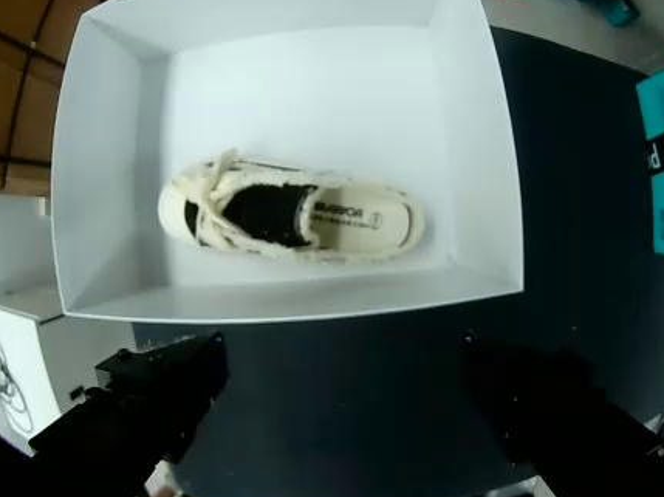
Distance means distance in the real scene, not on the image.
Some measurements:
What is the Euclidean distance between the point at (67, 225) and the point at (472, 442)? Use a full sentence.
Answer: A string stretched from the point at (67, 225) to the point at (472, 442) would measure 533mm.
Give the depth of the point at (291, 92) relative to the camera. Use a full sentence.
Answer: From the lens, the point at (291, 92) is about 329mm away.
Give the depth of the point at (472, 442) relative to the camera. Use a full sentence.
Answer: Relative to the camera, the point at (472, 442) sits at a depth of 363mm.
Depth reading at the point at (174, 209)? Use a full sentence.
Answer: The distance between the camera and the point at (174, 209) comes out to 289mm.
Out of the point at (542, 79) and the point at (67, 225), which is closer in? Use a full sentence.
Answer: Of the point at (67, 225) and the point at (542, 79), the one nearer the lens is the point at (67, 225).
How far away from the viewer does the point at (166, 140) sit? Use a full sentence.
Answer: The estimated depth of the point at (166, 140) from the camera is 335mm.
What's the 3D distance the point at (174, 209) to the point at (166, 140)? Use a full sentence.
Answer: The distance of the point at (174, 209) from the point at (166, 140) is about 109mm.
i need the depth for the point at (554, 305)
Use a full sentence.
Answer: The depth of the point at (554, 305) is 346mm.
